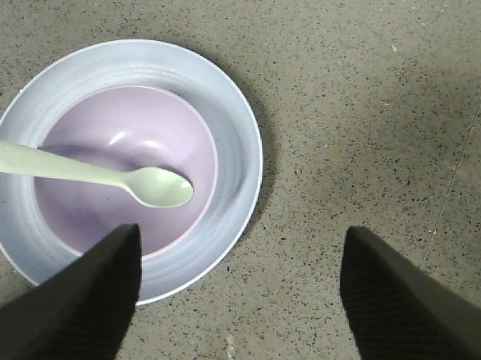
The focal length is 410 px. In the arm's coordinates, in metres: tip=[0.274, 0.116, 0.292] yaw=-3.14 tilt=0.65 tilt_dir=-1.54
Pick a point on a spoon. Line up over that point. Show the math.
Spoon: pixel (158, 187)
Where the gripper would land: (244, 262)
Error right in the picture ≈ -0.072 m
Error up in the picture ≈ 0.058 m
Picture right, in the arm's axes = (cos(yaw), sin(yaw)) = (cos(-3.14), sin(-3.14)) = (-1.000, -0.002)
Picture up, in the arm's axes = (-sin(yaw), cos(yaw)) = (0.002, -1.000)
Move = error right · picture right + error up · picture up = -0.072 · (-1.000, -0.002) + 0.058 · (0.002, -1.000) = (0.072, -0.058) m
Goal = tip + move = (0.274, 0.116) + (0.072, -0.058) = (0.346, 0.058) m
Distance to move = √(0.072² + (-0.058)²) = 0.092 m
Lined up before the move (within 0.02 m)? 0.092 ≥ 0.02, so no
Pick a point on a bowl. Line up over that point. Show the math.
Bowl: pixel (37, 120)
Where the gripper would land: (244, 262)
Error right in the picture ≈ -0.183 m
Error up in the picture ≈ 0.118 m
Picture right, in the arm's axes = (cos(yaw), sin(yaw)) = (cos(-3.14), sin(-3.14)) = (-1.000, -0.002)
Picture up, in the arm's axes = (-sin(yaw), cos(yaw)) = (0.002, -1.000)
Move = error right · picture right + error up · picture up = -0.183 · (-1.000, -0.002) + 0.118 · (0.002, -1.000) = (0.183, -0.118) m
Goal = tip + move = (0.274, 0.116) + (0.183, -0.118) = (0.457, -0.002) m
Distance to move = √(0.183² + (-0.118)²) = 0.218 m
Lined up before the move (within 0.02 m)? 0.218 ≥ 0.02, so no
